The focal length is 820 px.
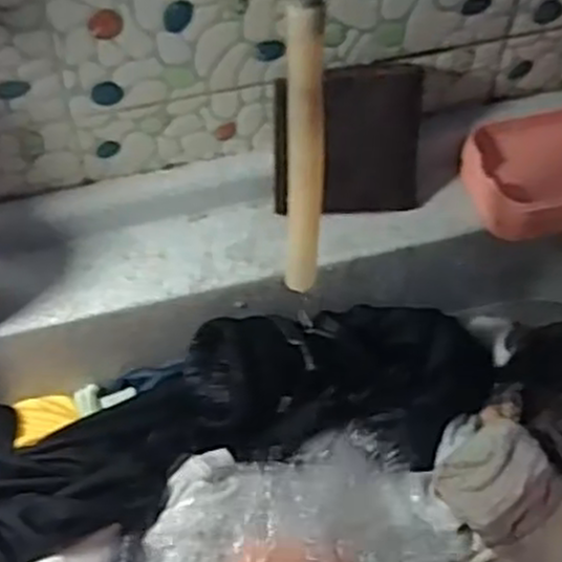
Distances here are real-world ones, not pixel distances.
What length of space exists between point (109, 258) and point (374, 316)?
0.642 ft

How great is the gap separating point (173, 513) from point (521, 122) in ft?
1.22

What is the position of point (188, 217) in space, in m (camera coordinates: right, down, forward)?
(-0.067, -0.045, 0.599)

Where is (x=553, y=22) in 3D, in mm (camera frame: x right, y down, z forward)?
(186, -176, 593)

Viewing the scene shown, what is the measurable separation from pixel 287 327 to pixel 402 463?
124mm

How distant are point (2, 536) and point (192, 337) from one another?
0.19 metres

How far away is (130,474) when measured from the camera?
1.716 ft

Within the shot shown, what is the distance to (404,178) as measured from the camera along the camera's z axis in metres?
0.60

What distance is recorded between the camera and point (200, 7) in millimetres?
501

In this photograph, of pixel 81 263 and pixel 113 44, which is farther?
pixel 81 263

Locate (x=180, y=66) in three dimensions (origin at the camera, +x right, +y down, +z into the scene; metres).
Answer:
(-0.063, -0.134, 0.529)

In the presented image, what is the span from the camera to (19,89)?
508mm

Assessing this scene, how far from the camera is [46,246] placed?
1.908 feet

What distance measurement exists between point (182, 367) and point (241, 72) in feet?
0.68

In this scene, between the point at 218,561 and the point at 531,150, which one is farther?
the point at 531,150

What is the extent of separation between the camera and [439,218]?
597 millimetres

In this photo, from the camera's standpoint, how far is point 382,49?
0.56m

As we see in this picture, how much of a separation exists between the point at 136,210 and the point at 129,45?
114 mm

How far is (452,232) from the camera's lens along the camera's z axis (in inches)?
23.22

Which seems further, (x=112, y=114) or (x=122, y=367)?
(x=122, y=367)

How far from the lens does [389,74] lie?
553mm
